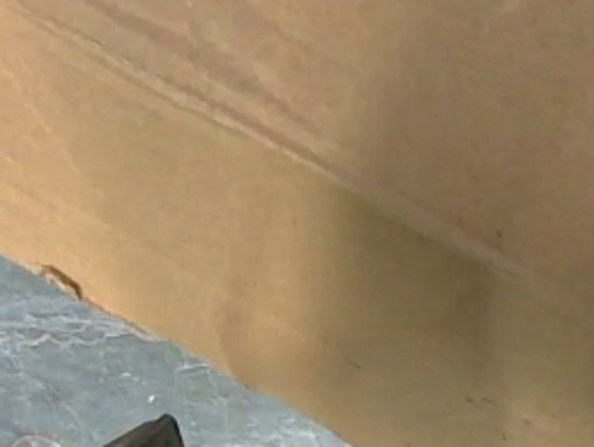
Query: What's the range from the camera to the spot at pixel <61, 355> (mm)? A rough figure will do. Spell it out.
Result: two hundred seventy-seven millimetres
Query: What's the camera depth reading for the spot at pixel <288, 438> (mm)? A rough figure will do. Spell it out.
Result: two hundred fifty-one millimetres
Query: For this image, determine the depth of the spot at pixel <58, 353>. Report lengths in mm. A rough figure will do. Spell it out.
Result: two hundred seventy-seven millimetres
